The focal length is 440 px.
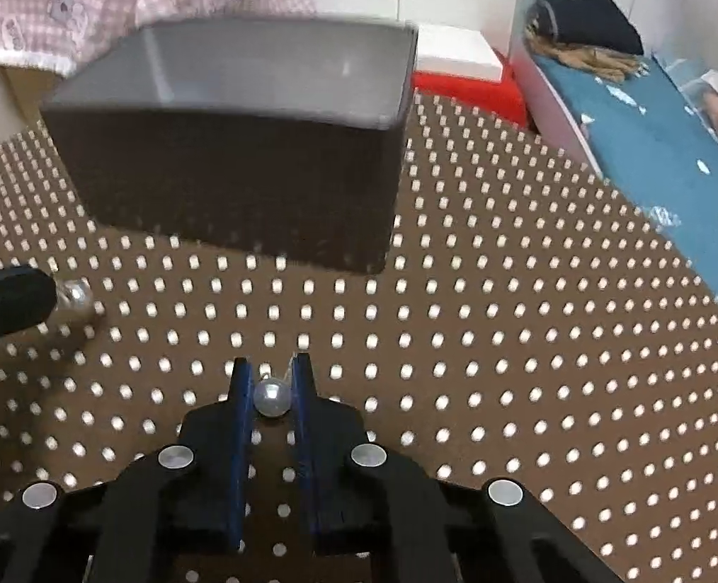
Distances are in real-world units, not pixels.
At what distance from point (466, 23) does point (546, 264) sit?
4.371ft

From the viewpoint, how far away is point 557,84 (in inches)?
37.01

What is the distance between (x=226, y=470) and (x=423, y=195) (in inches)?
6.15

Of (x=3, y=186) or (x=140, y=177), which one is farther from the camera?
(x=3, y=186)

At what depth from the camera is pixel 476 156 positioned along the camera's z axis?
0.717 ft

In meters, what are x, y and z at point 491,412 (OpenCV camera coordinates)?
(0.046, 0.040, 0.139)

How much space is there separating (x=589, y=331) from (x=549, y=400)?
0.038m

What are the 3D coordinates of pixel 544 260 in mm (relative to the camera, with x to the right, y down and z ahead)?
(82, -12, 180)

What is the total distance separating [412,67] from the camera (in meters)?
0.142

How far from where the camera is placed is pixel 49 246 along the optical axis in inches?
6.58

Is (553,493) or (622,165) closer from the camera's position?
(553,493)

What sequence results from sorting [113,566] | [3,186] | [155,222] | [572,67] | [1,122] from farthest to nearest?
[572,67], [1,122], [3,186], [155,222], [113,566]

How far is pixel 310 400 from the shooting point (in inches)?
3.86

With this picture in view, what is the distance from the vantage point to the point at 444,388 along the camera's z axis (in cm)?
14.3

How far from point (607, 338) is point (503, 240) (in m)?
0.063

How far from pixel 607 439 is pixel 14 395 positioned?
21.8 cm

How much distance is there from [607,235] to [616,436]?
10.3cm

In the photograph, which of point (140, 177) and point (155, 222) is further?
point (155, 222)

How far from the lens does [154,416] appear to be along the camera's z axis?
0.420ft

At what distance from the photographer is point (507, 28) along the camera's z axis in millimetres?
1177

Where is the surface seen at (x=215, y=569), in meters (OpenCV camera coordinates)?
(-0.036, 0.080, 0.102)

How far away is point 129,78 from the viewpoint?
0.137m

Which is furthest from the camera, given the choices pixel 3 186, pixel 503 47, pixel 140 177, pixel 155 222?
pixel 503 47
